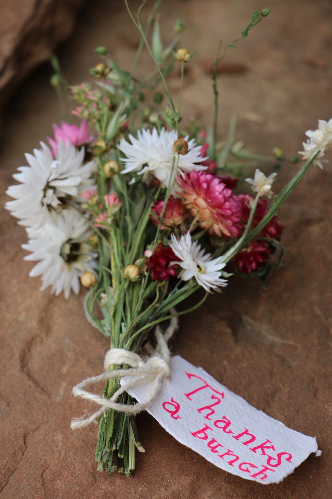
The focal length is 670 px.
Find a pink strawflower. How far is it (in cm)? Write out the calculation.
Location: (211, 203)
Opposite edges: (184, 172), (239, 235)
Apparent size = √((239 - 184)² + (235 - 172)²) = 84 px
Real size ≈ 3.4 cm
Depth = focal length × real size / apparent size = 670 × 3.4 / 84 = 27.1 cm
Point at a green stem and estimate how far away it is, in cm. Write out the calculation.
Location: (270, 211)
Opposite edges: (225, 262), (318, 151)
Apparent size = √((318 - 225)² + (262 - 151)²) = 145 px
Real size ≈ 6.1 cm
Depth = focal length × real size / apparent size = 670 × 6.1 / 145 = 28.2 cm
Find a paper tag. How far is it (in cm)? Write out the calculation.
Location: (224, 425)
Opposite edges: (127, 376), (296, 466)
Apparent size = √((296 - 127)² + (466 - 376)²) = 191 px
Real size ≈ 7.8 cm
Depth = focal length × real size / apparent size = 670 × 7.8 / 191 = 27.4 cm
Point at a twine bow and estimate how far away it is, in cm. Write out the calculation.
Location: (135, 373)
Opposite edges: (70, 424), (177, 326)
Apparent size = √((177 - 70)² + (424 - 326)²) = 145 px
Real size ≈ 6.0 cm
Depth = focal length × real size / apparent size = 670 × 6.0 / 145 = 27.7 cm
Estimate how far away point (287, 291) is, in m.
0.346
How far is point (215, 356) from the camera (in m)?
0.316
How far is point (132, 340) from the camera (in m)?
0.292
